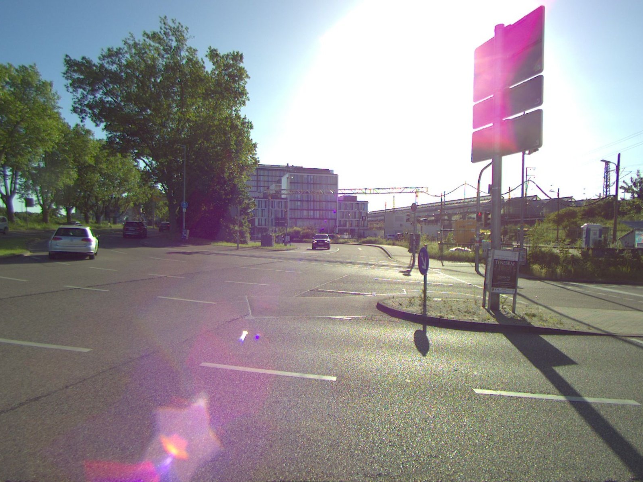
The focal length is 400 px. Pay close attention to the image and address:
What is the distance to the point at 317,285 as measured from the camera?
1146 centimetres

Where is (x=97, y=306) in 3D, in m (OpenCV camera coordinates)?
(-4.05, 1.14, 7.01)

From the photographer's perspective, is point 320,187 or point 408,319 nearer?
point 408,319

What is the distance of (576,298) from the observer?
445 inches

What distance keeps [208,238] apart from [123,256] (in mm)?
22610

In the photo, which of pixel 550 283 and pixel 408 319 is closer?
pixel 408 319

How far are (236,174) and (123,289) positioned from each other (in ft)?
120

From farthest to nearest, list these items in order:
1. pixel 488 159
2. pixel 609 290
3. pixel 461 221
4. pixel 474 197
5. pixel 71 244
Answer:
pixel 461 221
pixel 474 197
pixel 71 244
pixel 609 290
pixel 488 159

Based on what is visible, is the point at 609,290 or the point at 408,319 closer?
the point at 408,319

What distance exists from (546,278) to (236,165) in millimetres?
40873

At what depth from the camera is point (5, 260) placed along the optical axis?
14.8 m

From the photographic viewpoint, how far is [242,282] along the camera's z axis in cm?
1129

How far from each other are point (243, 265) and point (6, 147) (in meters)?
51.2

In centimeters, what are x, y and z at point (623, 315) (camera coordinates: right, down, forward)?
(646, 153, 869)

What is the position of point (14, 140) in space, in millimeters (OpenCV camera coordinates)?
(-38076, -11999, 47891)

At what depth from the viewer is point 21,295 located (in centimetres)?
779

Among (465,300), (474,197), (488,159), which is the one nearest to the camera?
(488,159)

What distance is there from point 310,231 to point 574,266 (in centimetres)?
5956

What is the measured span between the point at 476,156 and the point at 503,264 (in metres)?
2.48

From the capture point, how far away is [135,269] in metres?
13.3

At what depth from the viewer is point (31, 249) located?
20337 mm

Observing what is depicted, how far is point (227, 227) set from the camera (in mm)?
45283

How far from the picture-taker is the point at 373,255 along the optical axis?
28.4 m
